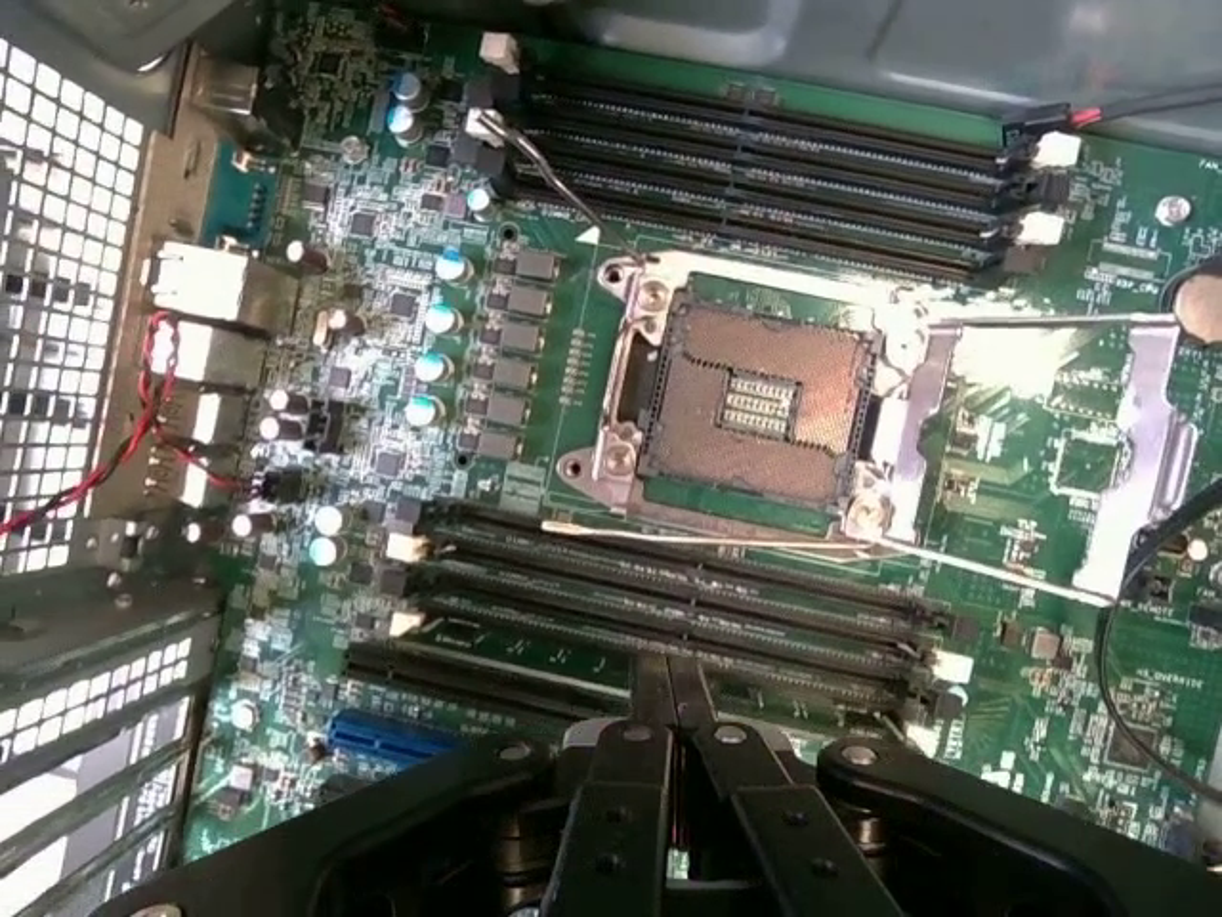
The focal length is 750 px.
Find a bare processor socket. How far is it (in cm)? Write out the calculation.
Location: (757, 402)
Opposite edges: (658, 384), (862, 423)
Size in the image = √((862 − 658)² + (423 − 384)²) = 208 px
Real size ≈ 5.8 cm
Distance from the camera = focal length × real size / size in the image = 750 × 5.8 / 208 = 20.9 cm
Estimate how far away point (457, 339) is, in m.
0.218
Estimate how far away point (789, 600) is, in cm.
21.1
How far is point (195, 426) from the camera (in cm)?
20.9
